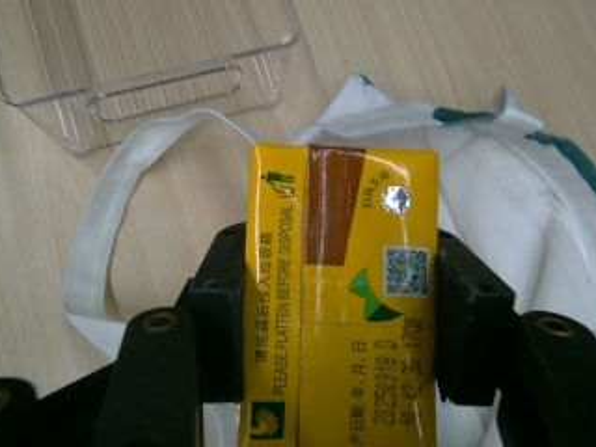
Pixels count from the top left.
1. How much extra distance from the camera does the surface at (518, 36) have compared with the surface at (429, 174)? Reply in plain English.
It's 10.4 in farther away.
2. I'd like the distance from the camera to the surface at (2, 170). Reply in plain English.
Roughly 10.0 in.
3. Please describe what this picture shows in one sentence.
A black gripper holds a yellow drink carton with printed text above a white fabric item with green trim, with a clear plastic container nearby on a light wood-grain surface.
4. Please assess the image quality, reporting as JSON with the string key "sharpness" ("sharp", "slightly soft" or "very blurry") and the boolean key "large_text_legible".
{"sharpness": "slightly soft", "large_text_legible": true}
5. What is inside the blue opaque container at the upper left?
The container is clear, not blue, and appears empty.
